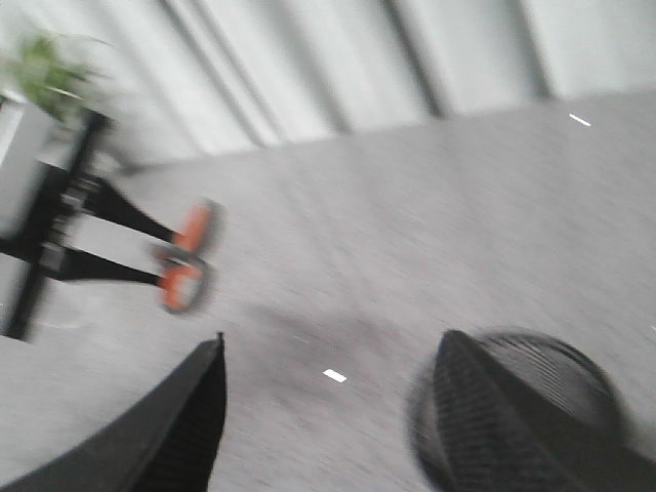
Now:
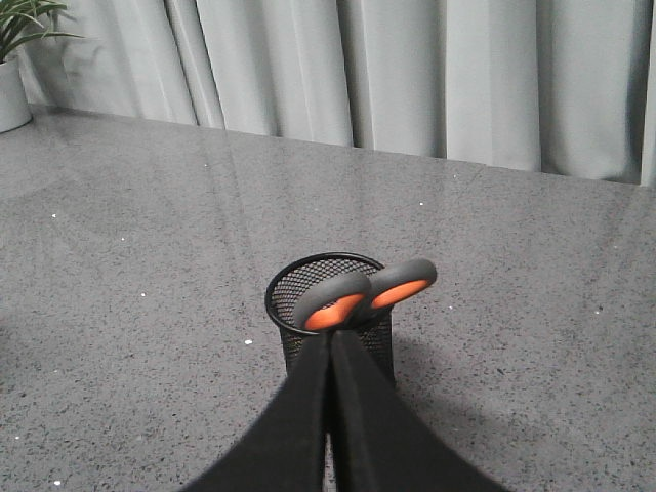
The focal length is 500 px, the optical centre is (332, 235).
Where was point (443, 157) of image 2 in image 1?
[552, 93]
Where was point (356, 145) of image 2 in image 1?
[435, 111]
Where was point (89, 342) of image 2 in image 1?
hidden
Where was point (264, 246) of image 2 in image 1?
[367, 283]
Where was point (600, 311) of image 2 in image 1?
out of view
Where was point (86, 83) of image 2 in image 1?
[141, 135]
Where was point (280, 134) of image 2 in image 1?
[345, 128]
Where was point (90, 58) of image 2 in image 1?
[134, 110]
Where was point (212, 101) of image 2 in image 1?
[264, 116]
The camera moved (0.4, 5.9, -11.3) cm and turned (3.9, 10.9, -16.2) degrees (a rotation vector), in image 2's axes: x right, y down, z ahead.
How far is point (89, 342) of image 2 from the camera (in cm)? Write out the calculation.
Same point in image 1: hidden, so can't triangulate
Estimated depth ≈ 46.0 cm
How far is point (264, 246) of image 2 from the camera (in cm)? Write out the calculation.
Same point in image 1: (367, 283)
Lens distortion: small
Without the rotation = (367, 283) rotated by (-3.9, -10.9, 16.2) degrees = (253, 312)
Shift in y = 312 - 246 = 66 px
Pixels from centre = 312 - 235 = 77 px
Depth = (focal length * move down - pixels from centre * move ahead) / shift = (500 * 5.9 - 77 * (-11.3)) / 66 = (2950 - (-870.1)) / 66 = 3820.1 / 66 = 57.9 cm
